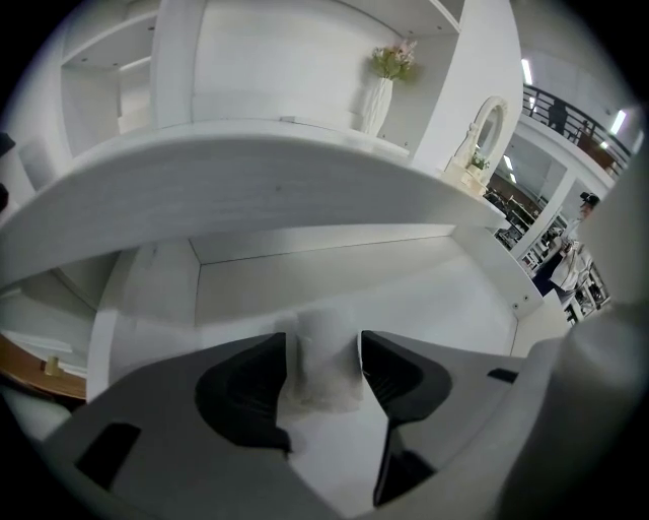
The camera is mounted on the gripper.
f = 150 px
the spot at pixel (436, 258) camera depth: 0.24 m.
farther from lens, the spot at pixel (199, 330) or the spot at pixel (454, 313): The spot at pixel (454, 313).
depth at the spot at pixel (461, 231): 0.32 m.
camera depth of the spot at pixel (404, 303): 0.16 m.
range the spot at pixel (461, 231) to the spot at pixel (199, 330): 0.52 m.
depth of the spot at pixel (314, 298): 0.14 m.
